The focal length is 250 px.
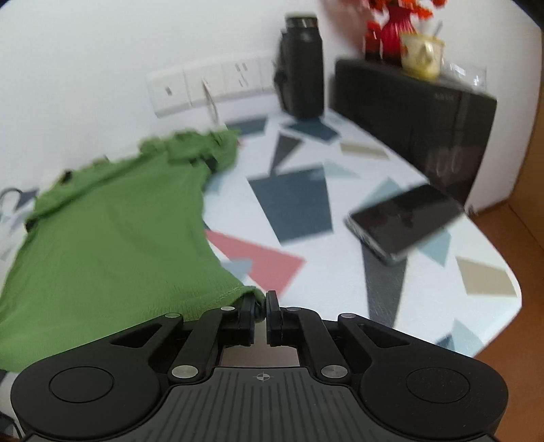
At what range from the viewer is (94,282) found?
225 millimetres

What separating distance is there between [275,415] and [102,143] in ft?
2.16

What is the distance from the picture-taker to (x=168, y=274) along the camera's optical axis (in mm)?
221

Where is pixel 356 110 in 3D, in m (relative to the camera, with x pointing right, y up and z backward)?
(0.209, 0.277, -0.478)

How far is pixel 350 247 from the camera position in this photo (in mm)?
253

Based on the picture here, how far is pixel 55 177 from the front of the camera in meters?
0.51

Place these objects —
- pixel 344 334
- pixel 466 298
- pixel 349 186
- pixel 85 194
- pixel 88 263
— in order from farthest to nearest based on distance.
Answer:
1. pixel 85 194
2. pixel 349 186
3. pixel 88 263
4. pixel 466 298
5. pixel 344 334

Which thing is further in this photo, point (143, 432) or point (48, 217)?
point (48, 217)

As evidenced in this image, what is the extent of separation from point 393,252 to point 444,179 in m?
0.41

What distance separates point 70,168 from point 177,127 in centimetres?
31.1

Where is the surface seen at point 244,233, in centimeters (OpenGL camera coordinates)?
(-1.7, 0.5, -28.6)

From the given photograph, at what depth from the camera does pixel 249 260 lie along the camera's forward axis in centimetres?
25.7

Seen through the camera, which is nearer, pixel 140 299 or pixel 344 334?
pixel 344 334

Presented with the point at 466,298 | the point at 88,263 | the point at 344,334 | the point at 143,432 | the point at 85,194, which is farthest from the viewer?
the point at 85,194

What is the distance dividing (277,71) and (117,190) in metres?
0.43

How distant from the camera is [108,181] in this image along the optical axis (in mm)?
406

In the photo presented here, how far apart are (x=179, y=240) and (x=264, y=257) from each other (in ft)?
0.31

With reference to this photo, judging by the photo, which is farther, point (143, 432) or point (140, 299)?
point (140, 299)

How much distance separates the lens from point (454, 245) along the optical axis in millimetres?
233

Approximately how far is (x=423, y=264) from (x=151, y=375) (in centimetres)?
26.0

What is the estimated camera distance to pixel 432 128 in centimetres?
33.2

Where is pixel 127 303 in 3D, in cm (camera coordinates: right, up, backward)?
(-12.0, -5.9, -20.4)

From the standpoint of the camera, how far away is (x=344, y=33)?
453 millimetres
